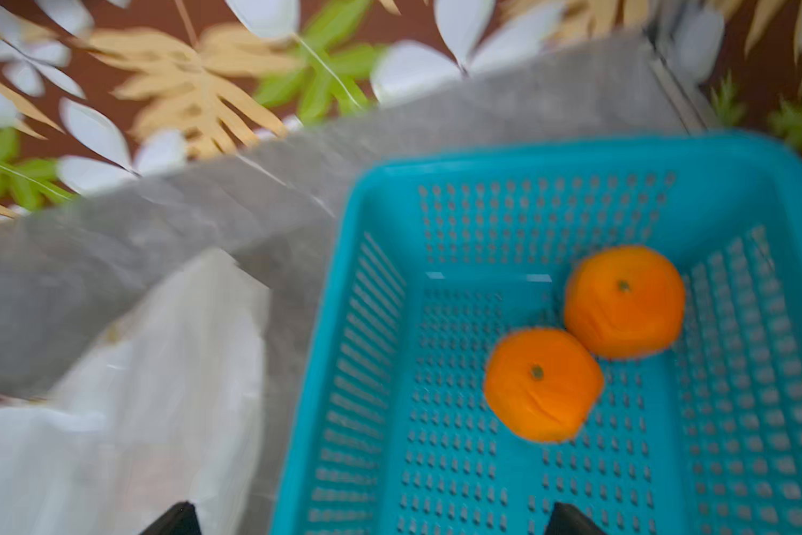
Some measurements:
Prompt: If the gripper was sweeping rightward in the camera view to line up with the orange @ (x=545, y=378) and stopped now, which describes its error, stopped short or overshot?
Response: stopped short

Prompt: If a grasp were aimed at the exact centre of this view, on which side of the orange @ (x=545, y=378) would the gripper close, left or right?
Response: left

